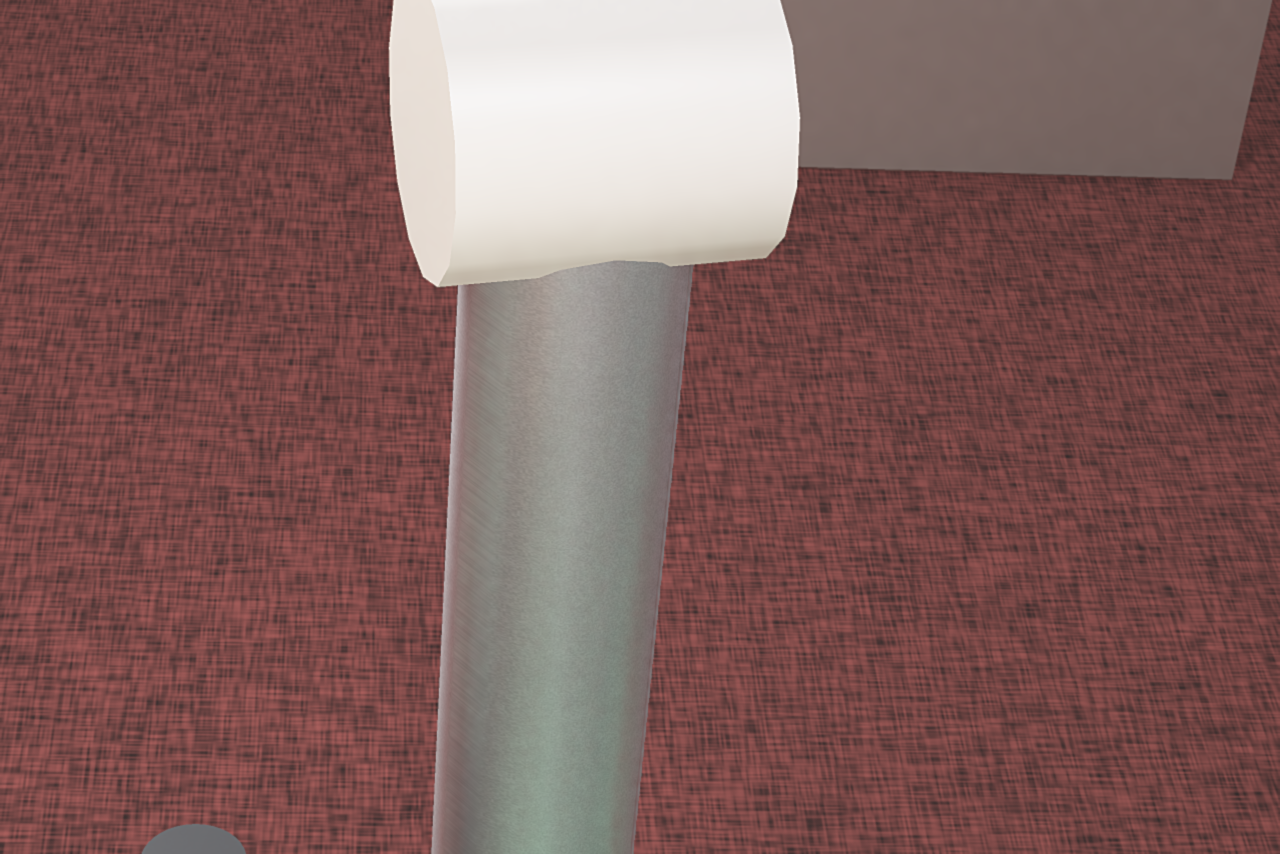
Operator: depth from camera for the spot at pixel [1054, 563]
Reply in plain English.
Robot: The depth is 2.46 m.
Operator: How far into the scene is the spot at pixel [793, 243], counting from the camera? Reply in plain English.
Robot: The spot at pixel [793, 243] sits about 2.83 m away.
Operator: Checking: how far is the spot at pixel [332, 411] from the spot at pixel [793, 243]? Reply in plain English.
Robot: About 0.51 m.
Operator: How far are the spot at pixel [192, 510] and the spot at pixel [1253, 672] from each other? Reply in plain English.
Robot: That's roughly 0.86 m.
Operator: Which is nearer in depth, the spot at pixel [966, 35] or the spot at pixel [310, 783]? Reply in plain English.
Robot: Closer: the spot at pixel [310, 783]
